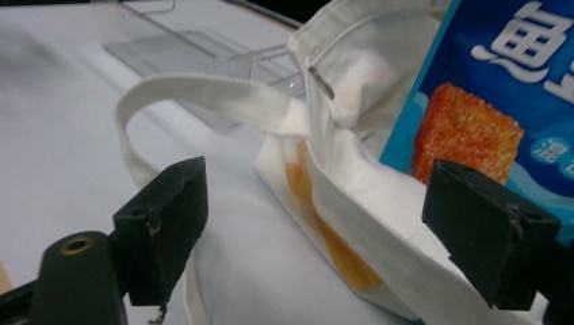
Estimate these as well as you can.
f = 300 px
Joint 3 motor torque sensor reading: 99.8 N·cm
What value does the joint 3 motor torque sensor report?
The joint 3 motor torque sensor reports 99.8 N·cm.
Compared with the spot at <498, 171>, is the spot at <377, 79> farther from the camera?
Yes.
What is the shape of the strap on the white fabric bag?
A curved loop
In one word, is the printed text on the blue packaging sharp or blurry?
Blurry
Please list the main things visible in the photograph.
A white fabric bag with a strap, a blue snack packet, a clear tray-like object and the black gripper fingers are visible on a white surface.
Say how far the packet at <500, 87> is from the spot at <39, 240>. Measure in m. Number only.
0.304
